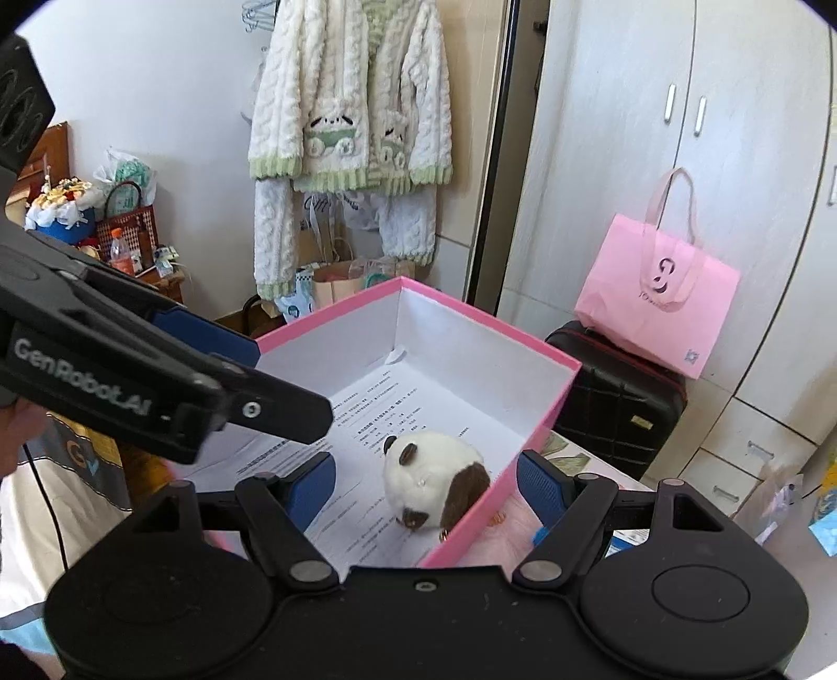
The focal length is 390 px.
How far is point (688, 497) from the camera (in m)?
0.071
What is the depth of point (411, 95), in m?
0.856
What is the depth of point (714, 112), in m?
0.519
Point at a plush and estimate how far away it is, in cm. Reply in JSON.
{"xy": [434, 479], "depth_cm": 24.8}
